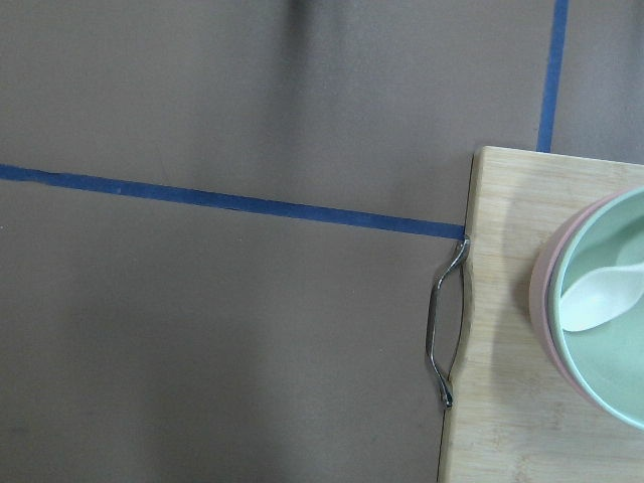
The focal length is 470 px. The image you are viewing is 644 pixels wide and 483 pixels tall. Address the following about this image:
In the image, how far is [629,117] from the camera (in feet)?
1.097

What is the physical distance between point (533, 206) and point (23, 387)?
36.4 centimetres

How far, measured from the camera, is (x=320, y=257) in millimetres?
322

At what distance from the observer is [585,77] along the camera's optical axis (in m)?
0.332

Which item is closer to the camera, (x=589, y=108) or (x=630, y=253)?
(x=630, y=253)

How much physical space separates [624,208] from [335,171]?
0.174m

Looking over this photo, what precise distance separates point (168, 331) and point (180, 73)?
17.5cm

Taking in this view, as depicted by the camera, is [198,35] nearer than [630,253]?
No

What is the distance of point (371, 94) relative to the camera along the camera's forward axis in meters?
0.323

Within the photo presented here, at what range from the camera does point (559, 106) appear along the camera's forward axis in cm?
33.1

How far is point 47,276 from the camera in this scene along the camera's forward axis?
0.311 m

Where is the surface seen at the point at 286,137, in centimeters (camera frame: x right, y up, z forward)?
(-2.5, 7.1, 32.0)

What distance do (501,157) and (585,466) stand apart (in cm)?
22.0

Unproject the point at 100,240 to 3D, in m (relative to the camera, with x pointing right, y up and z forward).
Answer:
(-0.150, -0.001, 0.313)

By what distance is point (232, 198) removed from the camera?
318 mm

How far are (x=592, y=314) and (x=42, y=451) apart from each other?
368mm

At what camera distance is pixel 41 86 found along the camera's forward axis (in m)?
0.311

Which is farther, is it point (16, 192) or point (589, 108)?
point (589, 108)

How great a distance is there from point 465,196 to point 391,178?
0.175ft

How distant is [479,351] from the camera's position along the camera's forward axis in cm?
31.4

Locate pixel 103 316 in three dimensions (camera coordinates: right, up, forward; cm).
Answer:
(-14.8, -5.2, 31.4)
